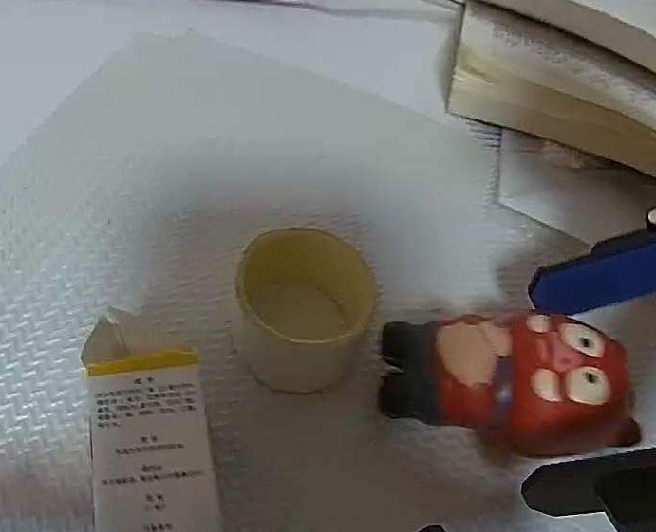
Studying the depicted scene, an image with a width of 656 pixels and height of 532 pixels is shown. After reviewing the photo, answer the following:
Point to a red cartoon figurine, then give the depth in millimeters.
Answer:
[510,382], 139 millimeters

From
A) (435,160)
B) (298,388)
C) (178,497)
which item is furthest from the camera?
(435,160)

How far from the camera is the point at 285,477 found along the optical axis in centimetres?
14.0

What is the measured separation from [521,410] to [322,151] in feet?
0.399

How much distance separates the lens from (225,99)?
0.228m

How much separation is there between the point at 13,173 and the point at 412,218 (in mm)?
142

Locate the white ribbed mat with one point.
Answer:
[83, 192]

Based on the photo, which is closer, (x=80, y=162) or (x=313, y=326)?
(x=313, y=326)

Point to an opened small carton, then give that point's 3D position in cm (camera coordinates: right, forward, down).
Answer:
(155,505), at (-3.0, 9.5, 4.3)

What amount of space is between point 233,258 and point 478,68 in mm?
141

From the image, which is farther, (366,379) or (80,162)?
(80,162)

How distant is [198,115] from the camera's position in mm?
219

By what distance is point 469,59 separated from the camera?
239 millimetres

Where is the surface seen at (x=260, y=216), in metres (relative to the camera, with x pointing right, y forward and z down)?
(-0.022, 0.191, -0.016)

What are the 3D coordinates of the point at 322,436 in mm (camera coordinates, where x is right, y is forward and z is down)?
(-1, 149, 44)

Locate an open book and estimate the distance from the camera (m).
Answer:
(587,68), 0.252 m

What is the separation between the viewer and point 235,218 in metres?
0.189

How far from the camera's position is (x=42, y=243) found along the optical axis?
169mm

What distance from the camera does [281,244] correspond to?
6.17 inches

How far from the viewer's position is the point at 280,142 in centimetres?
21.6

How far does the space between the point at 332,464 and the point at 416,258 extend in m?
0.078

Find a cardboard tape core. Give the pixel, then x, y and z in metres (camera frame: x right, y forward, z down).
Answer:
(301,310), at (-0.008, 0.166, 0.013)
